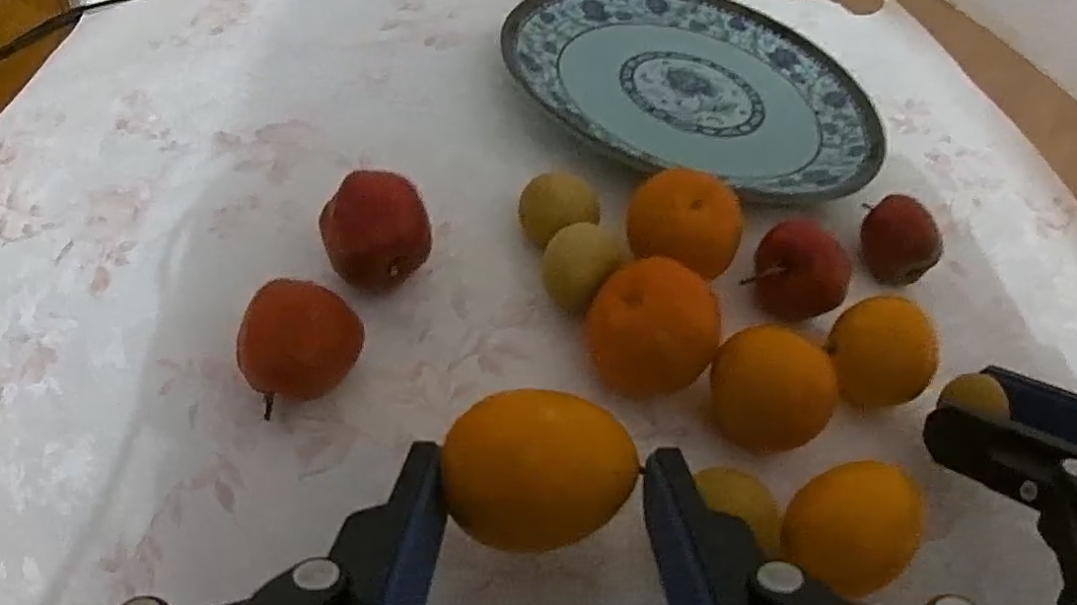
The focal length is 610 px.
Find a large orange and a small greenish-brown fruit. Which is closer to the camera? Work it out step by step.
Large orange: pixel (651, 314), depth ~ 14.3 cm
Small greenish-brown fruit: pixel (557, 199), depth ~ 17.8 cm
Depths: 14.3 < 17.8
Closer: large orange
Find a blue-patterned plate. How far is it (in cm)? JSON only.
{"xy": [667, 75], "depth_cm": 25.9}
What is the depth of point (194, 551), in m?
0.119
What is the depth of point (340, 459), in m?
0.140
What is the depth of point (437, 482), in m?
0.104
